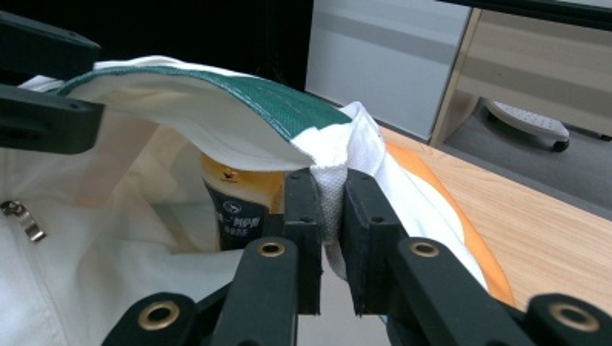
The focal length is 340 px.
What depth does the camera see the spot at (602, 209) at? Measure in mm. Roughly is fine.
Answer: 1312 mm
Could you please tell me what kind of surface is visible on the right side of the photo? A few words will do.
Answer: Light wood-look tabletop
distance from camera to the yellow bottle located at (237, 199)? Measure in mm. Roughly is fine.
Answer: 220 mm
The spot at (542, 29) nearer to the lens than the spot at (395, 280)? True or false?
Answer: false
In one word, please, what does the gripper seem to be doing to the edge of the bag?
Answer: Gripping
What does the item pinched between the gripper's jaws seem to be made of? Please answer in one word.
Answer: Fabric
